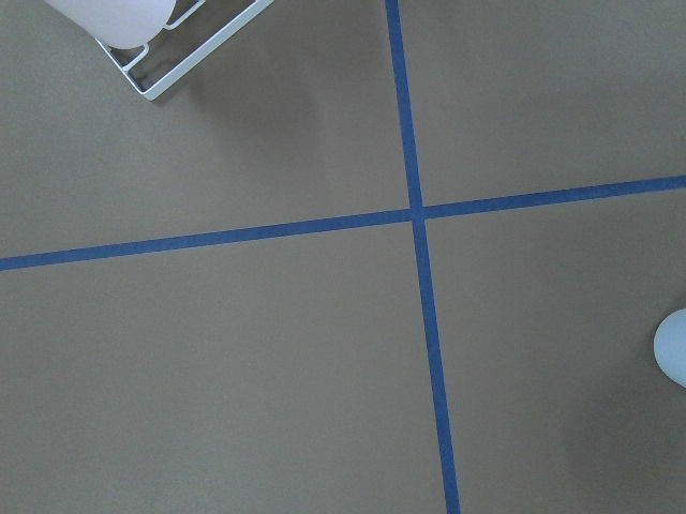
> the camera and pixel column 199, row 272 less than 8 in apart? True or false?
False
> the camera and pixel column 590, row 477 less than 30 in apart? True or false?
True
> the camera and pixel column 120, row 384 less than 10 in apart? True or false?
False
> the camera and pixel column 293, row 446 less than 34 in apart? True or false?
True
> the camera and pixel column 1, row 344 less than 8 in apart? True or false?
False
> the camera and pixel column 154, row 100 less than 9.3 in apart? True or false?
False
